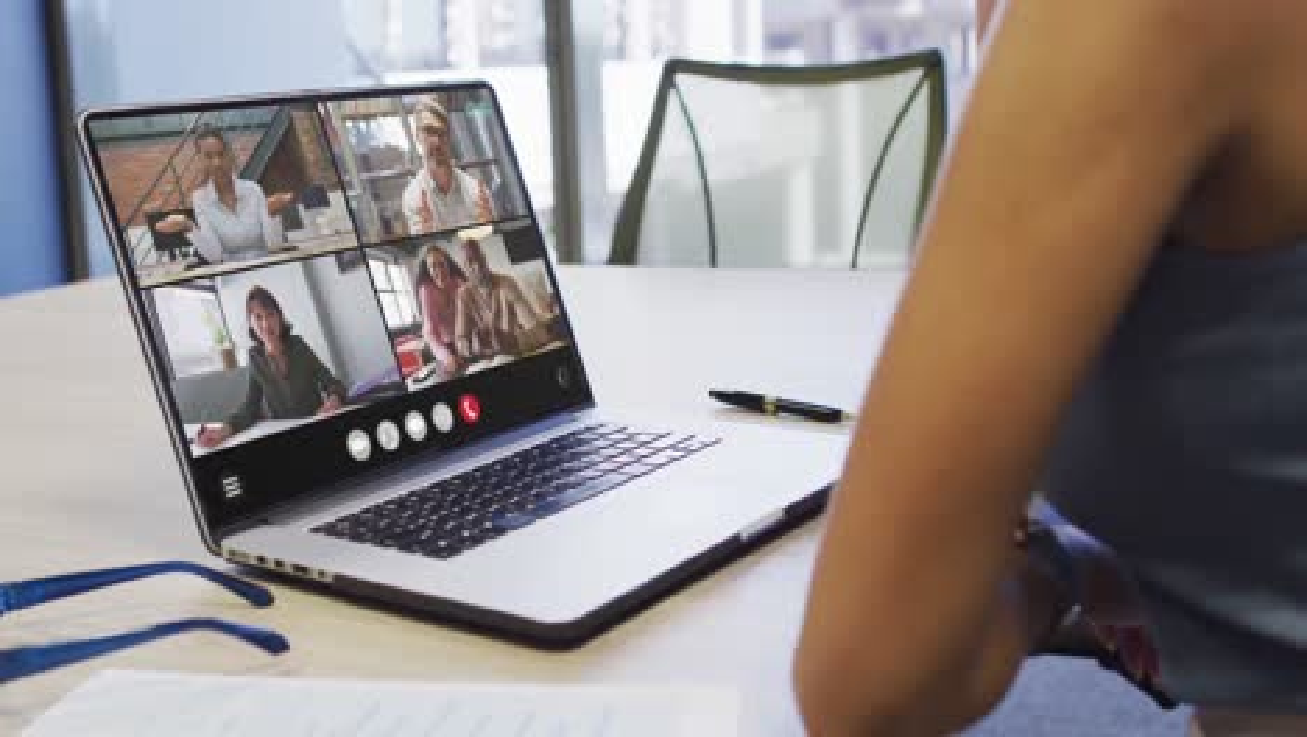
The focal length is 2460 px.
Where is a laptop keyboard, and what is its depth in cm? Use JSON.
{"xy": [512, 489], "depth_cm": 146.1}
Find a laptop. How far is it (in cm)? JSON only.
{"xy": [409, 372], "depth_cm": 152.2}
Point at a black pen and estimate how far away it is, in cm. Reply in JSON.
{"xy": [777, 406], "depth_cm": 171.6}
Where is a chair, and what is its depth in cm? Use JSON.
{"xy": [786, 166], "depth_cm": 283.1}
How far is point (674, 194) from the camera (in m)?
2.841
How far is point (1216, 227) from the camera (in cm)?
100.9
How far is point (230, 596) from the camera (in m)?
1.371
